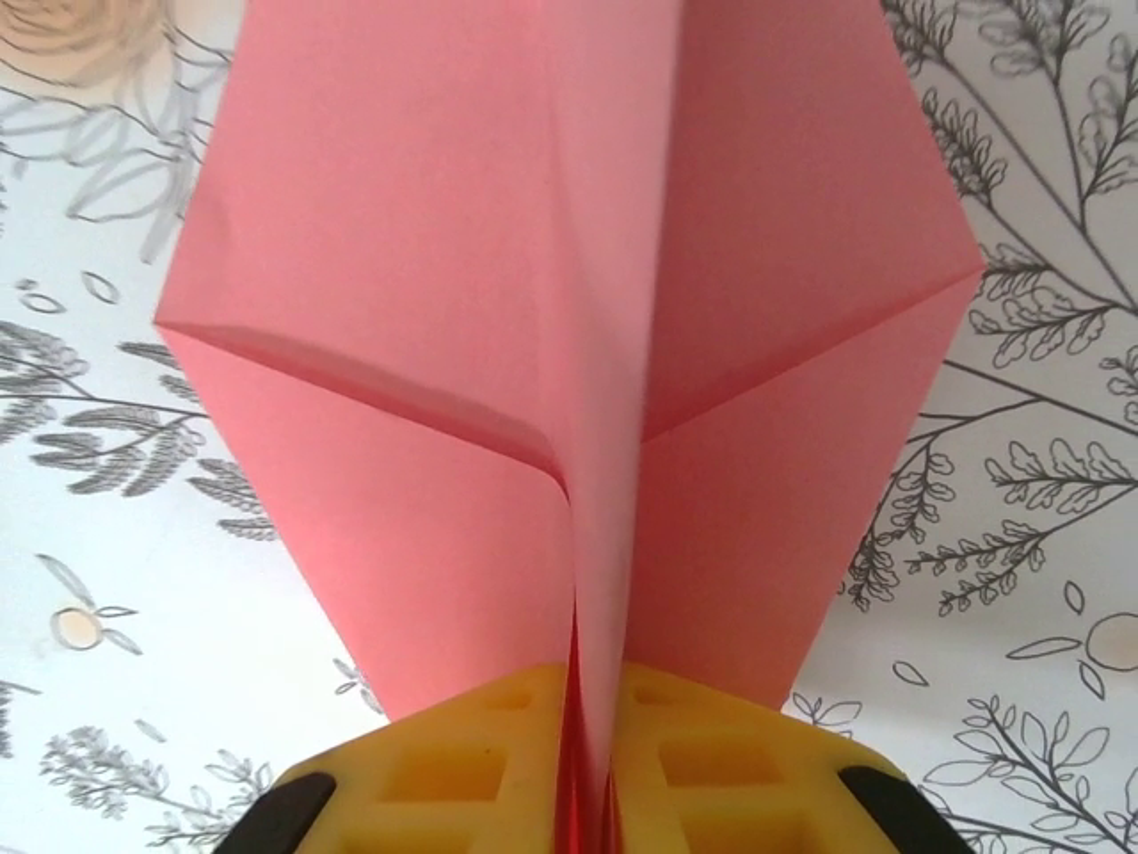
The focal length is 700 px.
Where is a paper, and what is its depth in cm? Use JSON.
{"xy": [559, 244], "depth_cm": 8.4}
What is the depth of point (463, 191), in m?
0.083
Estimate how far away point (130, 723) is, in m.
0.119
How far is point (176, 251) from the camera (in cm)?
8.4
